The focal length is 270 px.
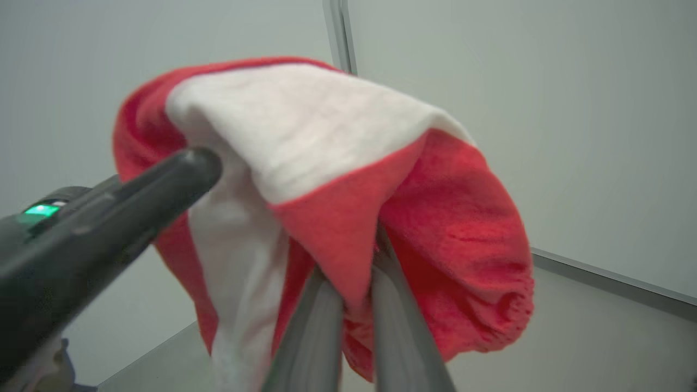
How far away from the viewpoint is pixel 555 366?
0.559 metres

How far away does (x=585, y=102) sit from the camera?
0.529 m

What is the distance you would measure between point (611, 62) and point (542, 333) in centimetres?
60.0

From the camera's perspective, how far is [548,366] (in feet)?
1.845

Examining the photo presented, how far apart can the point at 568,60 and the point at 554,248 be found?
46.4cm

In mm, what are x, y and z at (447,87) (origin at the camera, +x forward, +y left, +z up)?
(717, -264, 347)

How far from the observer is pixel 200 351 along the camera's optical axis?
70.7cm

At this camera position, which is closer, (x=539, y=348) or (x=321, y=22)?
(x=539, y=348)

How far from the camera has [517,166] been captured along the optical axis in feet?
2.242

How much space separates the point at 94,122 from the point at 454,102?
847 mm

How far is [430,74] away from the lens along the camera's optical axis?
28.88 inches

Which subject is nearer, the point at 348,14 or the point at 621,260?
the point at 621,260

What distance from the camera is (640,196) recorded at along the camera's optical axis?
0.530 meters

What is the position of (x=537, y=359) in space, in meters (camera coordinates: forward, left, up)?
(0.581, -0.421, -0.327)

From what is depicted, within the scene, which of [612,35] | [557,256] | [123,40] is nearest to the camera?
[612,35]

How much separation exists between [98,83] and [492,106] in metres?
0.881

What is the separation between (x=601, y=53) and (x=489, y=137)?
26.9 centimetres

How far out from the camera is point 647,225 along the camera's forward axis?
54.3 cm

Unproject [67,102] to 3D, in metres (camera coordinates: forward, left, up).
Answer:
(0.470, 0.539, 0.214)

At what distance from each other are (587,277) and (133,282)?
3.981 feet

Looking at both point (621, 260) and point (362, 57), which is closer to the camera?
point (621, 260)

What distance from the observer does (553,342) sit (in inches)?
23.80

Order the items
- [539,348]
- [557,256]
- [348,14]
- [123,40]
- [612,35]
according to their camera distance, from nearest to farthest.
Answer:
[612,35] < [123,40] < [539,348] < [557,256] < [348,14]
